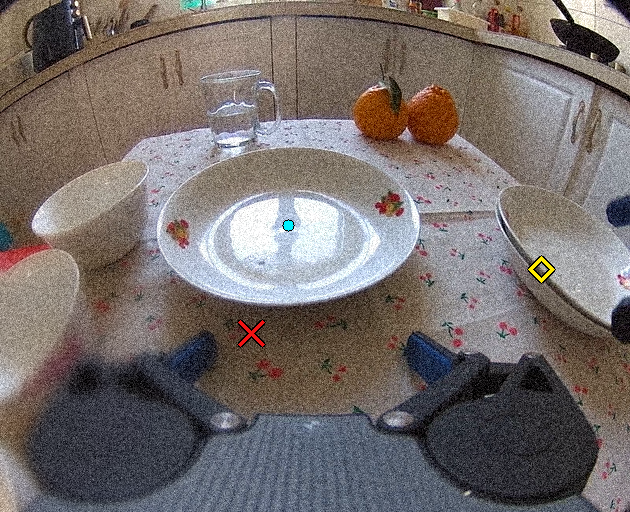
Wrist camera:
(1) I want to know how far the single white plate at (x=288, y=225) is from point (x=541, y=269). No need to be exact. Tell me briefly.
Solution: 0.18 m
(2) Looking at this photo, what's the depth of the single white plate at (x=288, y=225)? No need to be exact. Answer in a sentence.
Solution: It's roughly 0.23 m from the lens.
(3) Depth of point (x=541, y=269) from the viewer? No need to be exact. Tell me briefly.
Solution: 0.14 m, roughly.
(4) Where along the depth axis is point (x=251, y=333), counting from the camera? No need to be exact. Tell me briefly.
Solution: Estimated at 0.16 m.
